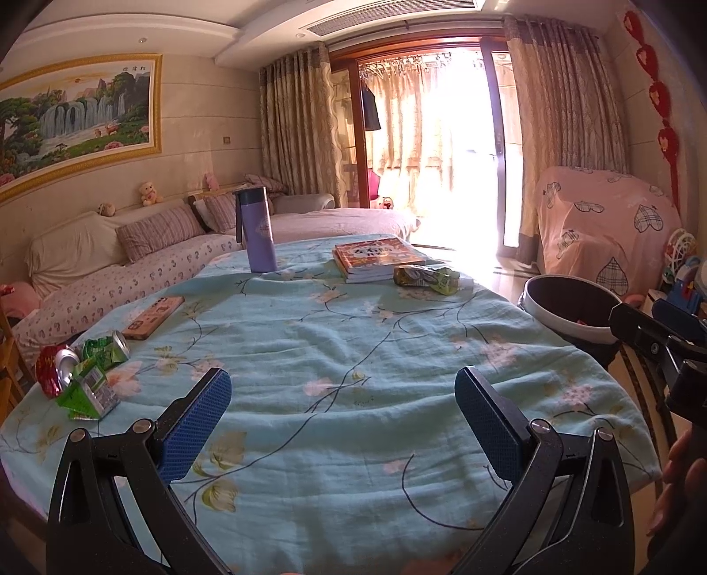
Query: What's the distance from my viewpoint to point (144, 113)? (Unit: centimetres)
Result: 156.1 centimeters.
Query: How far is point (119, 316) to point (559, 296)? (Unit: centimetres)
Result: 91.2 centimeters.
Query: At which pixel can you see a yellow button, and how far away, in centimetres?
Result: I don't see the yellow button anywhere in the frame.
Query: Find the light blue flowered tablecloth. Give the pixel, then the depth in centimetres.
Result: (353, 354), 31.8 centimeters
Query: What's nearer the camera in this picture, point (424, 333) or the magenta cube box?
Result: I'd need a view that shows the magenta cube box, and this one doesn't.
